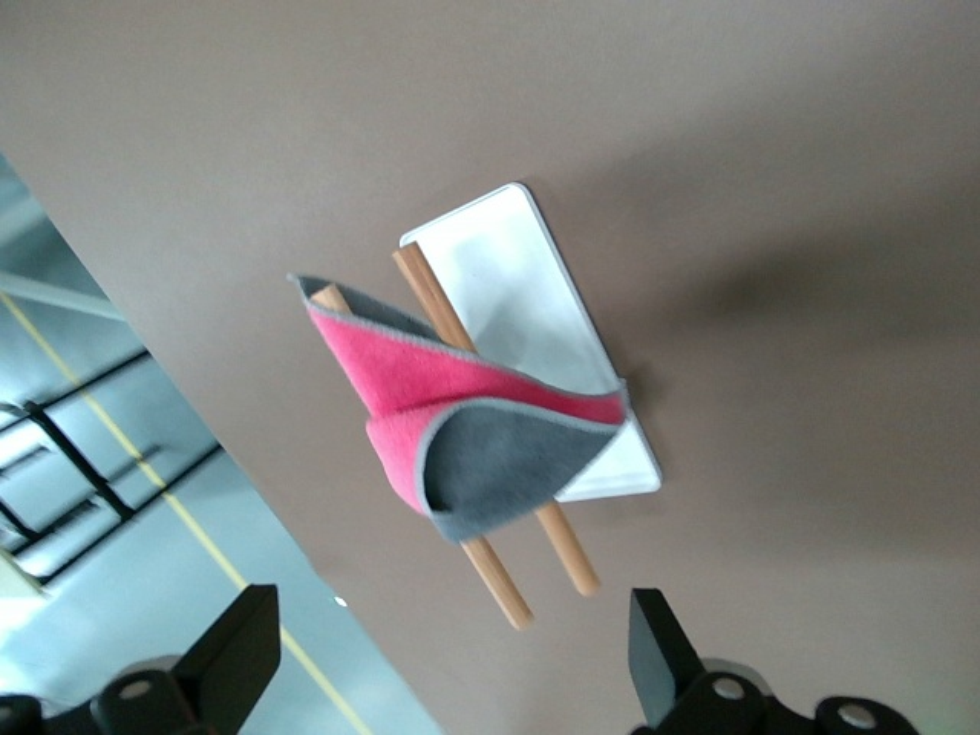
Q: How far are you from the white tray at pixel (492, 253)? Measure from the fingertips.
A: approx 268 millimeters
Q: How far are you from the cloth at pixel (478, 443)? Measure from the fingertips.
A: approx 152 millimeters
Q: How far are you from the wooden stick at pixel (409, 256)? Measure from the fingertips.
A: approx 182 millimeters
